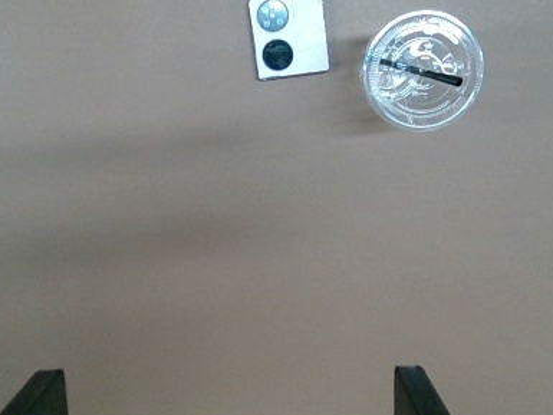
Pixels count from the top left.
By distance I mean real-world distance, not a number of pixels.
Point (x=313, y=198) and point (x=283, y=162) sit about 2 inches from each other.
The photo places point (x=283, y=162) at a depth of 24 inches.
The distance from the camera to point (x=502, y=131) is 24 inches.
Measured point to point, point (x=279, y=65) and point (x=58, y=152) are 10 inches apart.
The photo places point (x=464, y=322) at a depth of 26 inches.
